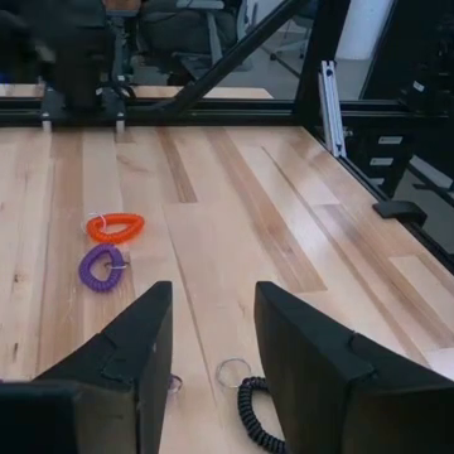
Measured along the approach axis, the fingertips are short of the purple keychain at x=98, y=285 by 22.5 cm.
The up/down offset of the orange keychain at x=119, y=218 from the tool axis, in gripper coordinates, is 8.2 cm down.
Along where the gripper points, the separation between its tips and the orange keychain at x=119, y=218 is 31.8 cm.
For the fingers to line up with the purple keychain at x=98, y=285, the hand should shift 8.2 cm to the left.
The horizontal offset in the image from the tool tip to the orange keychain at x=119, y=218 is 7.6 cm to the left.
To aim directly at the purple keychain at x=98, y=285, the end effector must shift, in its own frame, down.
